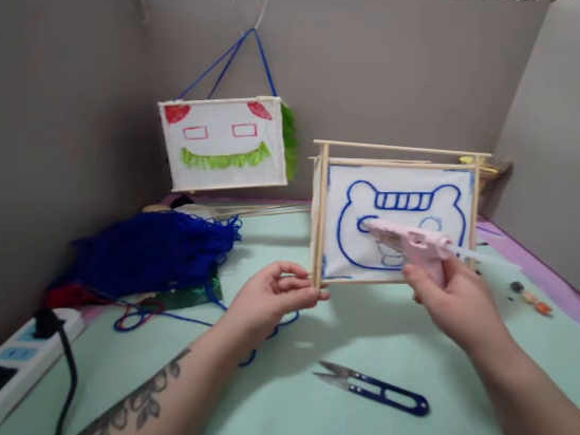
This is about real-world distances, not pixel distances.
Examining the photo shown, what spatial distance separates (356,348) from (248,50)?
0.668m

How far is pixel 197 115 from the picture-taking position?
0.525 m

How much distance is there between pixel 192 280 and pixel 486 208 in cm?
65.8

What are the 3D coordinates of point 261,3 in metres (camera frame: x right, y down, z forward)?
(-0.056, -0.517, 0.531)

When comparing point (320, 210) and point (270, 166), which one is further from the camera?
point (270, 166)

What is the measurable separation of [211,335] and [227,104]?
16.54 inches

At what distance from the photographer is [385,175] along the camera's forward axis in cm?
39.6

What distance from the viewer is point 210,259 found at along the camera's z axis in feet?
1.764

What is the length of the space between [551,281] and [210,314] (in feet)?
1.801

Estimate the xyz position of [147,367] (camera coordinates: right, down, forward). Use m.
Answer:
(-0.151, 0.209, 0.420)

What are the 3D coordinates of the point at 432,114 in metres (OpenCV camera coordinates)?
(0.404, -0.385, 0.858)

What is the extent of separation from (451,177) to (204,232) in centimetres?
37.8

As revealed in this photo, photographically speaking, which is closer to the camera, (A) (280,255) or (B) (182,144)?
(B) (182,144)

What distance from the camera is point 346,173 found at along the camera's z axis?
1.288ft

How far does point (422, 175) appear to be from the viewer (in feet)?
1.298

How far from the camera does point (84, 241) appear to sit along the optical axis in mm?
540

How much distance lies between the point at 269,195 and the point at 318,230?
1.464ft

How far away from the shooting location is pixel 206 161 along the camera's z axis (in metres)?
0.557

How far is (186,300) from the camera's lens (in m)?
0.506

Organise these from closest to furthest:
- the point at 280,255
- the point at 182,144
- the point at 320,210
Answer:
the point at 320,210, the point at 182,144, the point at 280,255

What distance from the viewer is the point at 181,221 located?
0.555 metres

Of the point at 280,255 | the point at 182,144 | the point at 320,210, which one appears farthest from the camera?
the point at 280,255

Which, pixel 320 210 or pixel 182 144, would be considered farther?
pixel 182 144
